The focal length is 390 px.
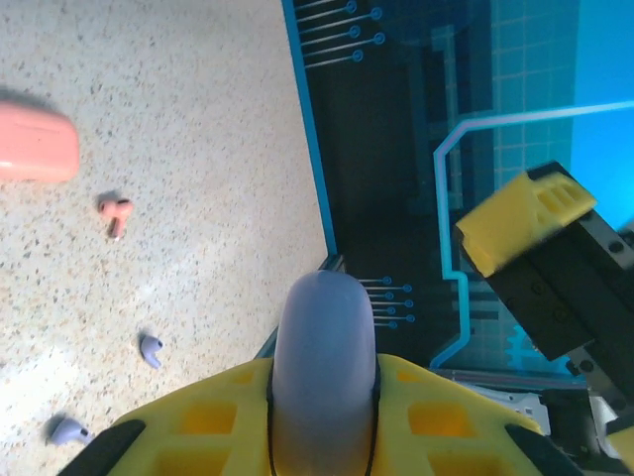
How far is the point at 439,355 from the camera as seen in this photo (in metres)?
0.818

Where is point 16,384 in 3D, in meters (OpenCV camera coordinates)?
(-0.181, 0.088, 0.230)

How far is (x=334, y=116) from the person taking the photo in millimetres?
693

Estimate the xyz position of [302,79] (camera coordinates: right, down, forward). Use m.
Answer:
(-0.025, -0.273, 0.668)

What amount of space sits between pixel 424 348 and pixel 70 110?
76.0 cm

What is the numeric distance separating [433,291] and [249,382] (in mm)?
735

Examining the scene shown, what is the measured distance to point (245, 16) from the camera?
484 mm

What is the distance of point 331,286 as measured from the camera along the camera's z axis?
8.0 centimetres

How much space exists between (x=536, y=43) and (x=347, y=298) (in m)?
0.642

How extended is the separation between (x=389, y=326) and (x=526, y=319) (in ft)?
2.140

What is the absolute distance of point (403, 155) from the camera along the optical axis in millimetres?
682

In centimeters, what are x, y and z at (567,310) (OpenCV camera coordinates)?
(12.3, 3.6, 18.9)

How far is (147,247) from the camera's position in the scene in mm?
326

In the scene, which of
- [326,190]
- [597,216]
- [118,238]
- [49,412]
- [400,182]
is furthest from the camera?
[326,190]

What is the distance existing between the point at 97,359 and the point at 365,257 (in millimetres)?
570

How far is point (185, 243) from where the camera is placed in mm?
372

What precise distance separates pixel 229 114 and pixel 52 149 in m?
0.238

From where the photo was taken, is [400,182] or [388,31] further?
[400,182]

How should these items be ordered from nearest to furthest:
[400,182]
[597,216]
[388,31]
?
[597,216] → [388,31] → [400,182]

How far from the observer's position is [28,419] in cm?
23.5

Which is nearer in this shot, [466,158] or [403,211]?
[466,158]

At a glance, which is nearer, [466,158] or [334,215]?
[466,158]

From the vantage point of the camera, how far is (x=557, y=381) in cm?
72.7
